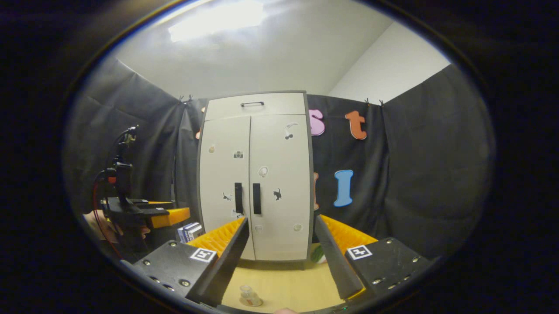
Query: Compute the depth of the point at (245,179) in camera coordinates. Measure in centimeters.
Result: 59.5 cm
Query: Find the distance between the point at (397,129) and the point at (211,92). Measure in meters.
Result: 2.895 m
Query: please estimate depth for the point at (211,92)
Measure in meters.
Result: 2.148 m
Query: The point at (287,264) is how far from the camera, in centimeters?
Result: 57.1 cm
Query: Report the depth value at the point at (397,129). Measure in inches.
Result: 32.6 in
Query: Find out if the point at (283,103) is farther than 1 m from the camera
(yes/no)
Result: No
